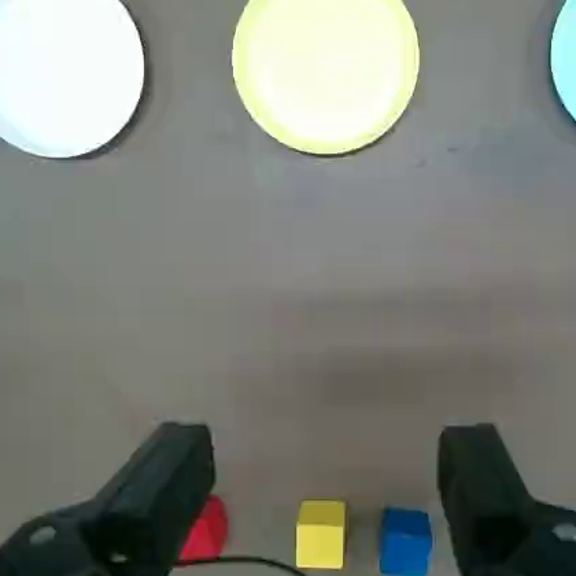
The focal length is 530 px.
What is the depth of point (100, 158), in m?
0.555
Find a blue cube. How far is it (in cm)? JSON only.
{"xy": [406, 530], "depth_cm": 55.9}
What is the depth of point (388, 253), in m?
0.562
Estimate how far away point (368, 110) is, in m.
0.539
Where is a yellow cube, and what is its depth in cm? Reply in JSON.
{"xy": [321, 530], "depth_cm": 55.0}
